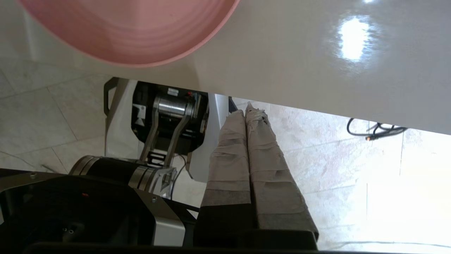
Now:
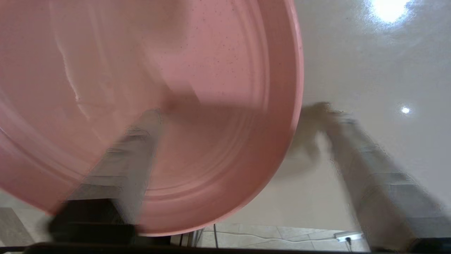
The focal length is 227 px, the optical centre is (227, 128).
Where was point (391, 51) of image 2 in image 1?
out of view
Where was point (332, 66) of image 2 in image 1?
out of view
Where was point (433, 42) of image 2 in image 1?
out of view
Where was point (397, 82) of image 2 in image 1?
out of view
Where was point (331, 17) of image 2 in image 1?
out of view
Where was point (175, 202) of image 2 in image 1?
[160, 41]
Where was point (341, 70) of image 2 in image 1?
out of view
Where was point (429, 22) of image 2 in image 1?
out of view
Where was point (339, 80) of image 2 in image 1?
out of view
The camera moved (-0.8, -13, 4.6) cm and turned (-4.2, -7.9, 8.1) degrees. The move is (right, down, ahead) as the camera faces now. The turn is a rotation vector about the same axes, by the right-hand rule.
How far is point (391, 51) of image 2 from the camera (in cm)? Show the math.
Match in image 1: out of view, so can't triangulate
Estimated depth ≈ 9.8 cm
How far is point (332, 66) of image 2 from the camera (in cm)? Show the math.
Match in image 1: out of view, so can't triangulate
Estimated depth ≈ 10.3 cm
